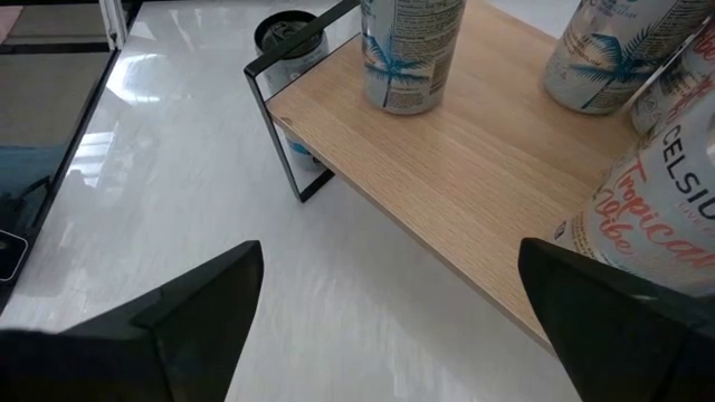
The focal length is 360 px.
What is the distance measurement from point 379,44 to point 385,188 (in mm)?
84

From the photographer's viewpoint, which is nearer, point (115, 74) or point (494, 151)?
point (494, 151)

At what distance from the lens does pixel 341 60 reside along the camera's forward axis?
274 millimetres

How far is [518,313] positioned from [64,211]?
46.5 centimetres

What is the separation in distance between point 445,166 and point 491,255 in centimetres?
6.2

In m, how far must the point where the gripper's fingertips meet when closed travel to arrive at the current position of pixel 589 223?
0.104

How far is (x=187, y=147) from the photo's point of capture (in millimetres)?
432

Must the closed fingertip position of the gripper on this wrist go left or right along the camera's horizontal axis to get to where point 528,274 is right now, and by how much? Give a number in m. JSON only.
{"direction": "right", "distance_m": 0.039}

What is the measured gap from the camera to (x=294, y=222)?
381 millimetres

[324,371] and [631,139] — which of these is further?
[324,371]

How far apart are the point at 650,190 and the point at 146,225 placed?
421 millimetres

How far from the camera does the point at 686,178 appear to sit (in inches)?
4.24

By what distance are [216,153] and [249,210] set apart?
0.091 m

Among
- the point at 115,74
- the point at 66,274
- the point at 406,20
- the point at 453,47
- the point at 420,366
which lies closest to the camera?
the point at 406,20

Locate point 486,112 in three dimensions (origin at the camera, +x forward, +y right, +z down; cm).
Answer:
(24.6, 9.0, -6.1)

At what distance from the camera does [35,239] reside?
0.382 metres

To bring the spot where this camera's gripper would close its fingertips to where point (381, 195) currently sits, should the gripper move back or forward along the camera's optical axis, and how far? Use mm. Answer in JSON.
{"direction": "forward", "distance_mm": 112}

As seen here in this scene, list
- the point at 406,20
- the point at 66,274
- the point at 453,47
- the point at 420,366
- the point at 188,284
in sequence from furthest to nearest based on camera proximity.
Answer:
1. the point at 66,274
2. the point at 420,366
3. the point at 453,47
4. the point at 406,20
5. the point at 188,284

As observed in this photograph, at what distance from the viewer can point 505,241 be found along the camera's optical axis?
0.204m

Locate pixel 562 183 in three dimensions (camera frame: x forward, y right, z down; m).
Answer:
(0.219, 0.127, -0.011)

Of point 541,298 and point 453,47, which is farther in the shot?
point 453,47

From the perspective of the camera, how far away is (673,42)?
0.191 meters

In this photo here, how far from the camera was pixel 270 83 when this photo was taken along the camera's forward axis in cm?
26.3

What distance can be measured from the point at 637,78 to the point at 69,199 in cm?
53.3

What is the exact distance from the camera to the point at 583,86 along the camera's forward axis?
0.223m

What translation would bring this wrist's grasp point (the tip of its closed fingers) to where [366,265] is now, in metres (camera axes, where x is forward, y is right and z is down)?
(0.249, 0.001, 0.044)

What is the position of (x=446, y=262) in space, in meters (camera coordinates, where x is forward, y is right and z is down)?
(0.205, 0.052, 0.035)
